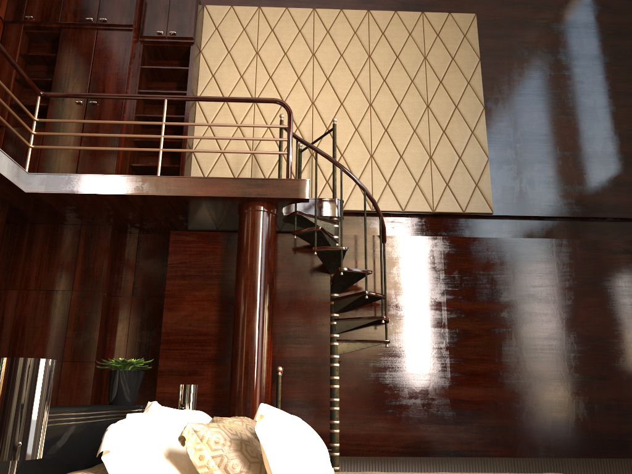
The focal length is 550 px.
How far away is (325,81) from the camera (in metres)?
5.80

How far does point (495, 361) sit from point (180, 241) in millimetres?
2802

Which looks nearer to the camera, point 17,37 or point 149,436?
point 149,436

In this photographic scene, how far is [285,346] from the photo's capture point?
4.43 m

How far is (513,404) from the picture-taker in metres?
4.36

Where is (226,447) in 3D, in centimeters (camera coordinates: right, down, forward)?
(-24, 56, 145)

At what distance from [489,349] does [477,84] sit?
2898mm

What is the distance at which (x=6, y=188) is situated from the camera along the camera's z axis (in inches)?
163

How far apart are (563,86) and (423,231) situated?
2281mm

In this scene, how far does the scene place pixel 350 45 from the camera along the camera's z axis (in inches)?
233

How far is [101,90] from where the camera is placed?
5.18 metres

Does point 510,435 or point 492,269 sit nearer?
point 510,435

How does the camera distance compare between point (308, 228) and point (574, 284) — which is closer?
point (308, 228)

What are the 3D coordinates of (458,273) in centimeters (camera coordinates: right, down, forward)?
(121, 31, 466)

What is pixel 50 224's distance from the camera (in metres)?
4.98

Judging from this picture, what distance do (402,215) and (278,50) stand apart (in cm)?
222

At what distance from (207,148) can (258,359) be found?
2.42 metres

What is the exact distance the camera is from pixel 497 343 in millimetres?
4498

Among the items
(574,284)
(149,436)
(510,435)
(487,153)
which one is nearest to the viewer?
(149,436)

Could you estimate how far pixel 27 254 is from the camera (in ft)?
16.1

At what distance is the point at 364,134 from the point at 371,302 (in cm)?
198

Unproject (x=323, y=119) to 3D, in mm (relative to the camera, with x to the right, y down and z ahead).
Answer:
(73, -1216, 5659)

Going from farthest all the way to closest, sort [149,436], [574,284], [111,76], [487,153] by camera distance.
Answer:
[487,153], [111,76], [574,284], [149,436]
